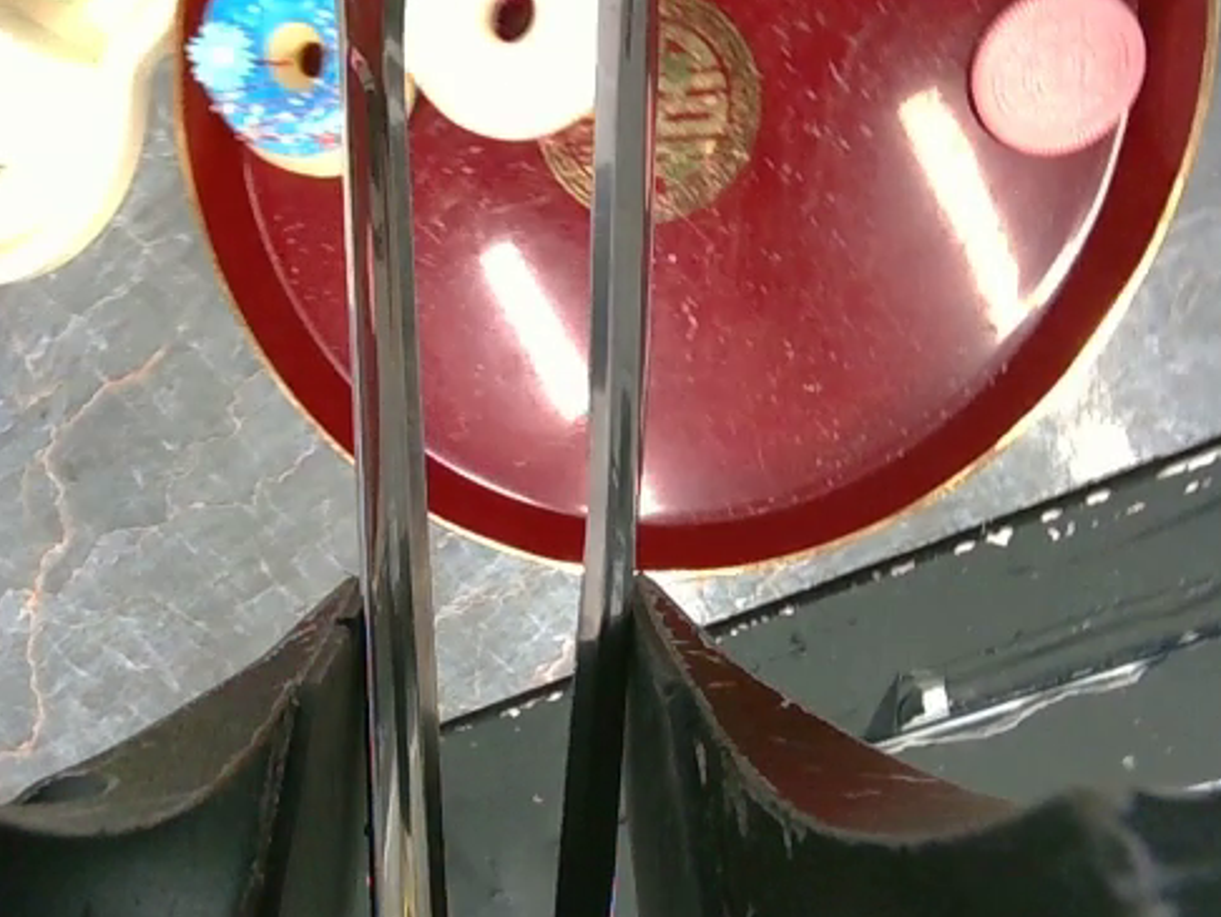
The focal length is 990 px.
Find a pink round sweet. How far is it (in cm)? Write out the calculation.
Location: (1053, 71)
Opposite edges: (971, 69), (1144, 69)
Size in the image = 1144 - 971 = 173 px
Physical size: about 4.6 cm
Depth = focal length * physical size / size in the image = 990 * 4.6 / 173 = 26.3 cm
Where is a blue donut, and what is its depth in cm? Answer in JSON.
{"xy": [275, 61], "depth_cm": 30.1}
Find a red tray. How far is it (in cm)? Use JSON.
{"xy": [747, 428], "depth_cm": 33.5}
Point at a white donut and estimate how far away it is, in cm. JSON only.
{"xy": [508, 1], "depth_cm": 28.9}
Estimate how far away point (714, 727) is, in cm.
8.9
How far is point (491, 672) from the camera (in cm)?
39.0
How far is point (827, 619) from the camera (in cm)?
35.2
